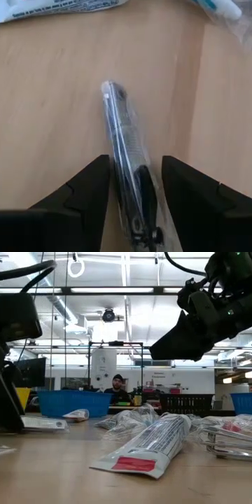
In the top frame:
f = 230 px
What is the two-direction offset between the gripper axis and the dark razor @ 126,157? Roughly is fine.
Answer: left 5 mm, up 7 mm
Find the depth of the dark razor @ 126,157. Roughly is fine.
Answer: about 103 mm
